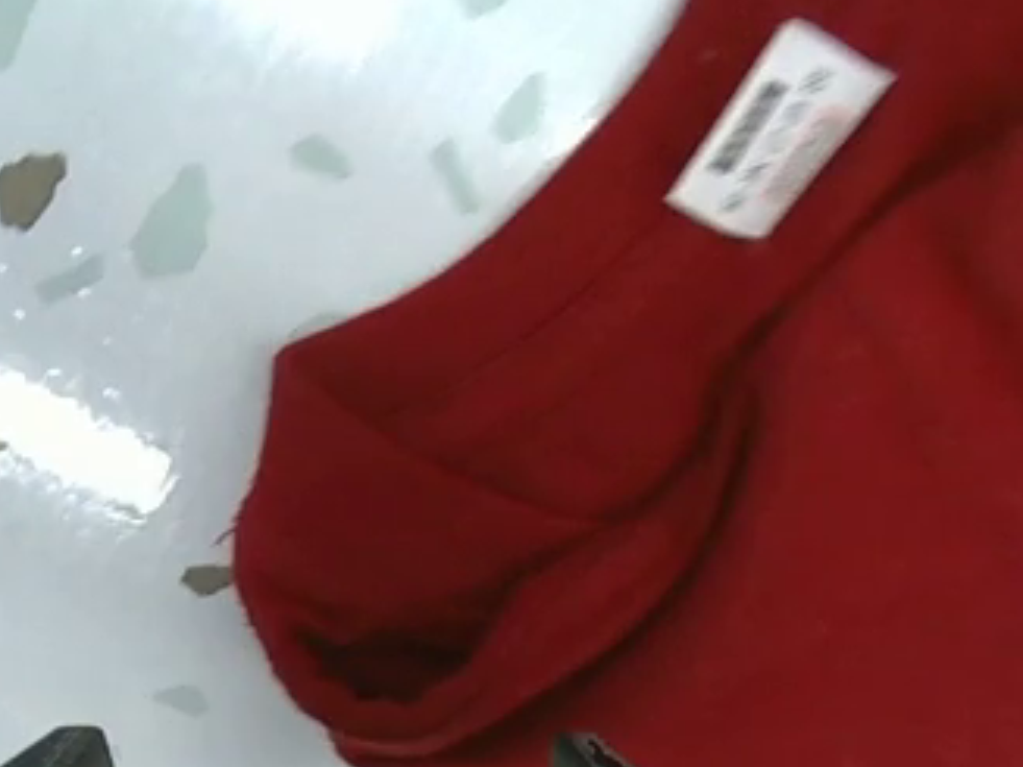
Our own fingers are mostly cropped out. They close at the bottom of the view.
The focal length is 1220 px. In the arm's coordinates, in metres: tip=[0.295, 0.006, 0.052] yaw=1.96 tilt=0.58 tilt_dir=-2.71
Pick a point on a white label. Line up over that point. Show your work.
White label: at (780, 123)
Where the gripper would land: (342, 646)
Error right in the picture ≈ 0.058 m
Error up in the picture ≈ 0.077 m
Picture right, in the arm's axes = (cos(yaw), sin(yaw)) = (cos(1.96), sin(1.96)) = (-0.379, 0.925)
Picture up, in the arm's axes = (-sin(yaw), cos(yaw)) = (-0.925, -0.379)
Move = error right * picture right + error up * picture up = 0.058 * (-0.379, 0.925) + 0.077 * (-0.925, -0.379) = (-0.093, 0.024) m
Target = tip + move = (0.295, 0.006) + (-0.093, 0.024) = (0.202, 0.030) m
Distance to move = sqrt((-0.093)^2 + 0.024^2) = 0.096 m
Lined up before moving (within 0.02 m)? 0.096 >= 0.02, so no
